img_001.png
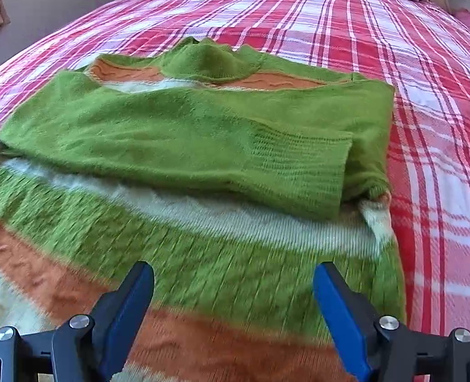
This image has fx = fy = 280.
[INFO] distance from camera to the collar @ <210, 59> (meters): 0.270
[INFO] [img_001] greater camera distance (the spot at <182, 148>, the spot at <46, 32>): spot at <46, 32>
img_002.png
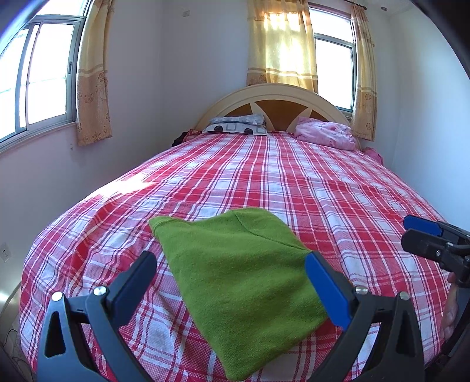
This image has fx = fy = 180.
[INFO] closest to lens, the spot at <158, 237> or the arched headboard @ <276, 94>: spot at <158, 237>
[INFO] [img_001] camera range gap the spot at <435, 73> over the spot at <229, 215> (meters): 0.139
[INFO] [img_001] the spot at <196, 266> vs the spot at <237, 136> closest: spot at <196, 266>
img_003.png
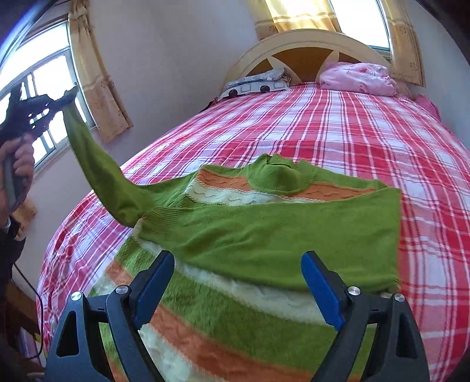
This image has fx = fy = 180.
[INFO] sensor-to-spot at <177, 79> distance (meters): 1.667
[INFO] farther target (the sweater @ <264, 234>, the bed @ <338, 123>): bed
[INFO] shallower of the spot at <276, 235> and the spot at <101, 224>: spot at <276, 235>
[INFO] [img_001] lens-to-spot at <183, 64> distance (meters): 0.276
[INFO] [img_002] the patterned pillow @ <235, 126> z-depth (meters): 1.513
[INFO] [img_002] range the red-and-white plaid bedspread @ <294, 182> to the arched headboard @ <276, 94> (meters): 1.440
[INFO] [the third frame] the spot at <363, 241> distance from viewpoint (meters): 0.160
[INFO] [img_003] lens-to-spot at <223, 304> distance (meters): 0.152
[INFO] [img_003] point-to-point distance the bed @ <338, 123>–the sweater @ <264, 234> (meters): 0.445
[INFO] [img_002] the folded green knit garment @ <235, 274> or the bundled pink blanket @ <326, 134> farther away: bundled pink blanket
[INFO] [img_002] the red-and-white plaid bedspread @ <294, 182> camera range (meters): 0.577
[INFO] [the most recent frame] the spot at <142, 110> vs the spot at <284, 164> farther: spot at <142, 110>
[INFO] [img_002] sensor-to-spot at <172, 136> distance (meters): 1.998
